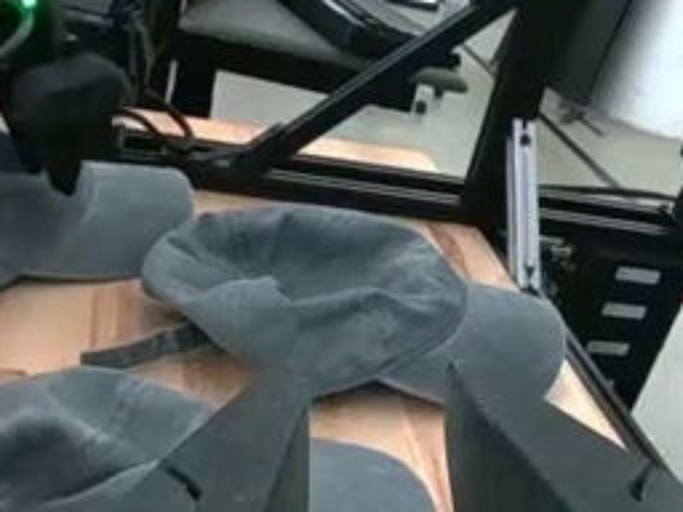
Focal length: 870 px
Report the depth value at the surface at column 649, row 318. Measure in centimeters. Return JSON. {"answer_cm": 88.3}
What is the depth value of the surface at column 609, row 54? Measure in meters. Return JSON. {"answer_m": 4.924}
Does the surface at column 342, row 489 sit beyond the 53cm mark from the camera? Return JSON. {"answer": false}
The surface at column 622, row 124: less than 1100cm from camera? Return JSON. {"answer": true}
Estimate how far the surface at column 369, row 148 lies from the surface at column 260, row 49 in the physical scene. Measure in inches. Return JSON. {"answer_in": 8.5}
